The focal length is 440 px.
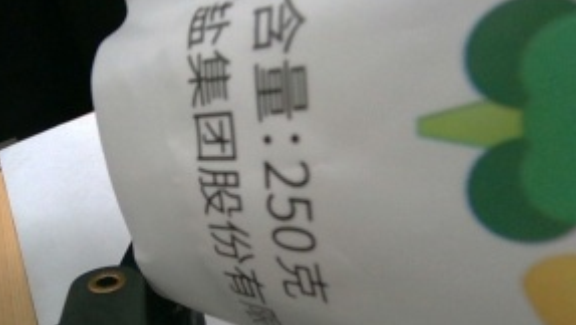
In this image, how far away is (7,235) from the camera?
0.918ft

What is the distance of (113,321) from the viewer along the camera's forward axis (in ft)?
0.22

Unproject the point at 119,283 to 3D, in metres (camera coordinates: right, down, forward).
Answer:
(-0.031, 0.022, 0.076)

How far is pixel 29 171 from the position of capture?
1.058 feet

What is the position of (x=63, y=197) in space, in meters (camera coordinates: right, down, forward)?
(-0.156, 0.024, 0.287)

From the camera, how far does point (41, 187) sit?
301mm

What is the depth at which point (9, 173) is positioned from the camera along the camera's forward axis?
327 millimetres

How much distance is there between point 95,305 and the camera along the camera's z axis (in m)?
0.07

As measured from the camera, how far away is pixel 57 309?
206 millimetres

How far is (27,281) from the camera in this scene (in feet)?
0.78

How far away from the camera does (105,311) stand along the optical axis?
2.68 inches
